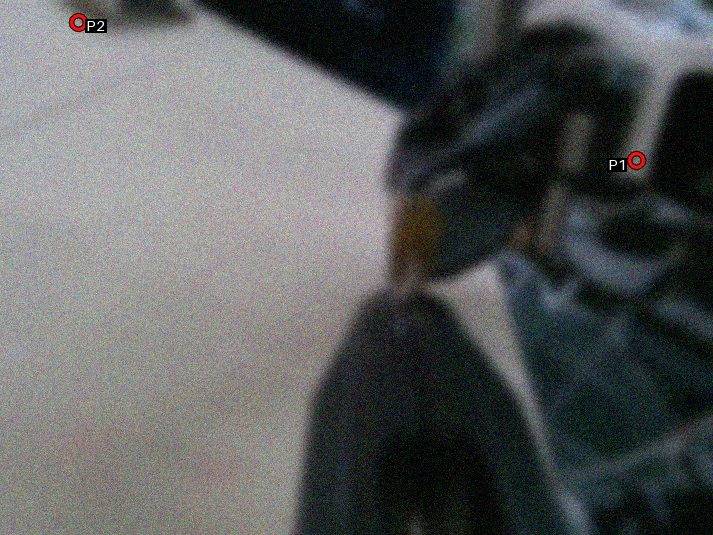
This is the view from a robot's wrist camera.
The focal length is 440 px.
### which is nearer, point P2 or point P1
point P1

